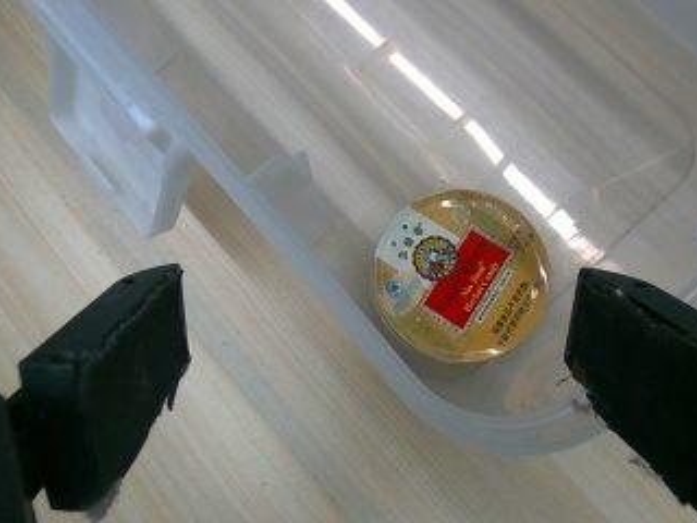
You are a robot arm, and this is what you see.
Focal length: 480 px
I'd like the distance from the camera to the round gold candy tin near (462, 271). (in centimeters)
18.6cm
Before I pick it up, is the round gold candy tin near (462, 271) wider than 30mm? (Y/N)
Y
